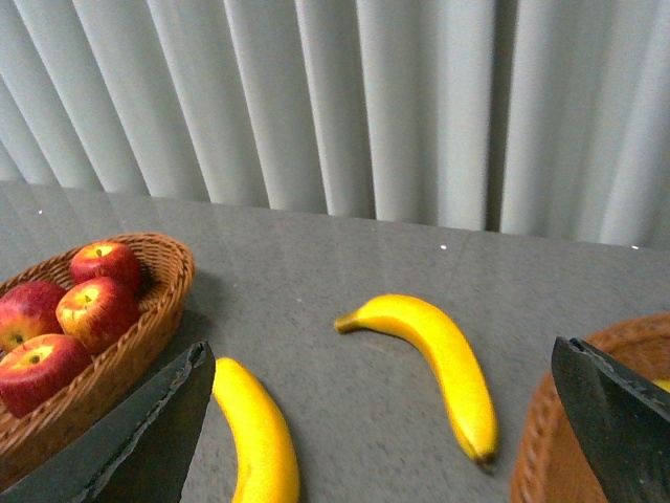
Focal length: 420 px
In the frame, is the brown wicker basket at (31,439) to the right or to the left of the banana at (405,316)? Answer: Left
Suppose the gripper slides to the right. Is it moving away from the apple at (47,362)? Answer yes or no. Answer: Yes
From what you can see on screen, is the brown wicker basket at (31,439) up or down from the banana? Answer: Down
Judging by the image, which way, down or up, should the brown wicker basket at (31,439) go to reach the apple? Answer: Up
